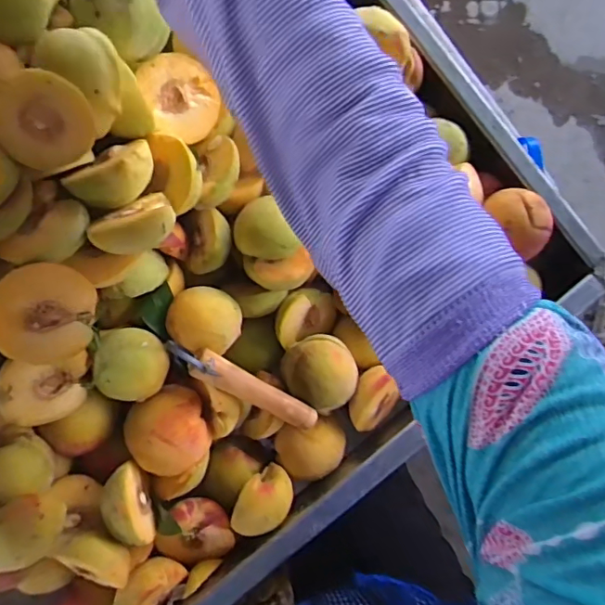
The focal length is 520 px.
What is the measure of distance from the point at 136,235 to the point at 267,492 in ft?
0.746

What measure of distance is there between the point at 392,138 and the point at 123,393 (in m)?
0.279

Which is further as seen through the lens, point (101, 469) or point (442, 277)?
point (101, 469)

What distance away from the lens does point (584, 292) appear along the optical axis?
49.9 cm

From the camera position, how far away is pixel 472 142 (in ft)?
1.706

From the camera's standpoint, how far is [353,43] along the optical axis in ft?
0.758

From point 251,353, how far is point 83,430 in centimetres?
14.8

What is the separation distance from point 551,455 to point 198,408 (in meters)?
0.292

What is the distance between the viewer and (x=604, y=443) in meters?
0.184

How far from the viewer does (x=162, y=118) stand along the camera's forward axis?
1.300 feet

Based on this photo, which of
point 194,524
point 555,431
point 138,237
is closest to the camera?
point 555,431

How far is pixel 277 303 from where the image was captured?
0.460 metres

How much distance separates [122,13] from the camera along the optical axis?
349mm

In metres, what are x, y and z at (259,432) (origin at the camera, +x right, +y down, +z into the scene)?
(-0.037, 0.112, 0.448)

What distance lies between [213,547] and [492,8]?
112.5cm

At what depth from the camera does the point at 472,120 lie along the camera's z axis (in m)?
0.506

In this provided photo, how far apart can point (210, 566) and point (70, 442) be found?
157mm

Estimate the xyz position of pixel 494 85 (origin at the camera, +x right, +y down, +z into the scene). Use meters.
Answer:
(0.397, -0.449, 1.078)

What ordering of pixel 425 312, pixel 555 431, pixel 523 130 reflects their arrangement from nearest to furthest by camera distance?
pixel 555 431
pixel 425 312
pixel 523 130

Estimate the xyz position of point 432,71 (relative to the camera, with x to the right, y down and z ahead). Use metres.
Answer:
(0.129, -0.228, 0.516)

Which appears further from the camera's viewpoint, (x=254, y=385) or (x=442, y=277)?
(x=254, y=385)

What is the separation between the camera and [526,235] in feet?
1.574

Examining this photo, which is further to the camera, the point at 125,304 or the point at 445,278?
the point at 125,304
